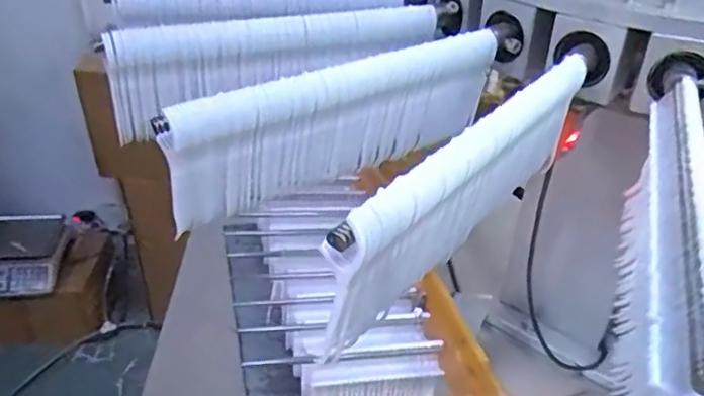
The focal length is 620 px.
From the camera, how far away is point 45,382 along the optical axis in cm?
161.5

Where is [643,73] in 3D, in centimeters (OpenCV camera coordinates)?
(16.0, -6.8, 33.7)

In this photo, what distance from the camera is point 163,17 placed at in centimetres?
42.8

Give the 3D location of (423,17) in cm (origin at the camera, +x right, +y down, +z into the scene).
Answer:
(4.7, -12.0, 40.8)

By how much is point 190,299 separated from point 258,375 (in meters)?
0.122

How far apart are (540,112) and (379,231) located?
14.4 centimetres

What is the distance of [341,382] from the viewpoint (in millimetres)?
399

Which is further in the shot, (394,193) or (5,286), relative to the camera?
(5,286)

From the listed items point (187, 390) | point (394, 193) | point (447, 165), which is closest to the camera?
point (394, 193)

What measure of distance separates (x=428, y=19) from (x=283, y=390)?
1.034 feet

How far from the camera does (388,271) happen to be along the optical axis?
237mm

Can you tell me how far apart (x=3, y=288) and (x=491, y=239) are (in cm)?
146.2

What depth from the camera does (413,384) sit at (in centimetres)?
42.1

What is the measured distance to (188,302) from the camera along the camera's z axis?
598 millimetres

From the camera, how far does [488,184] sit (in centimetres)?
29.1

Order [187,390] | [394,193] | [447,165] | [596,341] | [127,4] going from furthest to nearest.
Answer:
[187,390] > [596,341] > [127,4] > [447,165] > [394,193]

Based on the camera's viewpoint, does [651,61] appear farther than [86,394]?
No

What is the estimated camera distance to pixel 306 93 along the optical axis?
300 millimetres

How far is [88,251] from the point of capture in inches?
69.73

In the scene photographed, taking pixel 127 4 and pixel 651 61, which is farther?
pixel 127 4

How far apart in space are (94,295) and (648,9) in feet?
5.630

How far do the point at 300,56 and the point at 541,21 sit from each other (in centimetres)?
14.7

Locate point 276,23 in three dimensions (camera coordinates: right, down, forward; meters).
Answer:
(-0.045, -0.105, 0.371)
